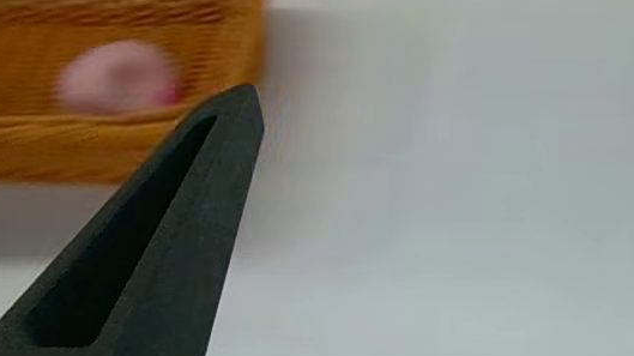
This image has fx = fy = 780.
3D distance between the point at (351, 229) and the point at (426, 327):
7.2cm.
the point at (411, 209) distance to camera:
41.7cm.
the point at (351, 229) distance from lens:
41.8cm.
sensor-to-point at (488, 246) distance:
39.0cm.
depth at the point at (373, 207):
42.3cm.
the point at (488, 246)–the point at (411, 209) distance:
4.9cm.
